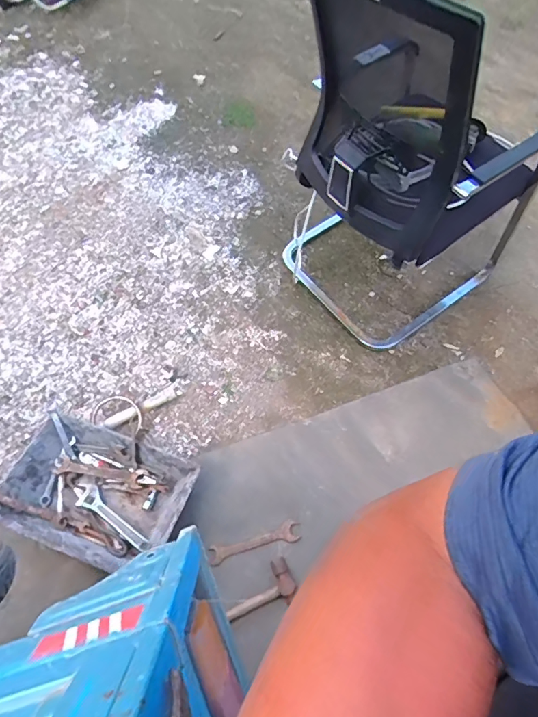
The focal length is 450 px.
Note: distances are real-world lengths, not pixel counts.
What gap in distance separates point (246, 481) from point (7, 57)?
2.303 m

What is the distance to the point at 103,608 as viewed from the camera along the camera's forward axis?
0.412 m

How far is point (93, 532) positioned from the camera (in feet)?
3.995

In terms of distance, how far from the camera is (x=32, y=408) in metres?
1.416

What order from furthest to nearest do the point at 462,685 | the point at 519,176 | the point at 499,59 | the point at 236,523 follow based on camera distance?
1. the point at 499,59
2. the point at 236,523
3. the point at 519,176
4. the point at 462,685

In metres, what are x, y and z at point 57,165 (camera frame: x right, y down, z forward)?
(-0.857, -0.783, 1.887)

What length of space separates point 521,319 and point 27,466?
154.3 centimetres

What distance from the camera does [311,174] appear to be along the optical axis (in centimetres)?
126.4

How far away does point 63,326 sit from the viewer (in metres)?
1.540

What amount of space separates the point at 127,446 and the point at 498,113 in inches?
79.26

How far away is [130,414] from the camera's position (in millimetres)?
1352

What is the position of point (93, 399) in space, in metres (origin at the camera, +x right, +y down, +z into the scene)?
(-0.540, 0.128, 1.423)

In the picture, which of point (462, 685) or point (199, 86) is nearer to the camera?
point (462, 685)

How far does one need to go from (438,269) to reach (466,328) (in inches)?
8.73

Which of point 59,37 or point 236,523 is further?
point 59,37

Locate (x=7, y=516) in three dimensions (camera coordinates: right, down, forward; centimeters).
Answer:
(-66.3, 40.2, 118.5)

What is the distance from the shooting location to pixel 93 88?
6.920 ft

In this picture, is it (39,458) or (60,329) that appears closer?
(39,458)

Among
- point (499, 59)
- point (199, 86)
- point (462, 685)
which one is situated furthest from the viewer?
point (199, 86)

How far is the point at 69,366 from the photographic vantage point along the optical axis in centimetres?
147.7

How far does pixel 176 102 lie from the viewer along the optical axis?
6.714 ft

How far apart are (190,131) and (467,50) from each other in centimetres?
152.3

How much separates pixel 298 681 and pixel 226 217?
1757 mm
